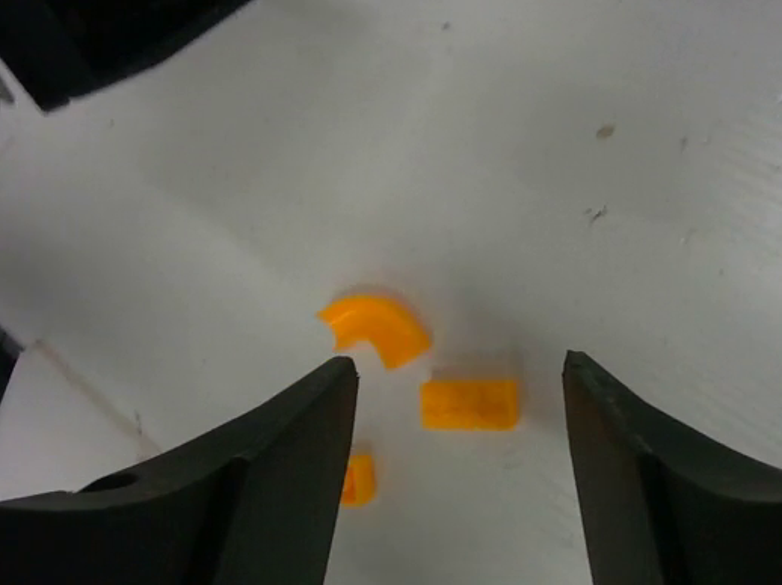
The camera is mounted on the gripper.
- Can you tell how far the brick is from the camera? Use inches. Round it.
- 8 in
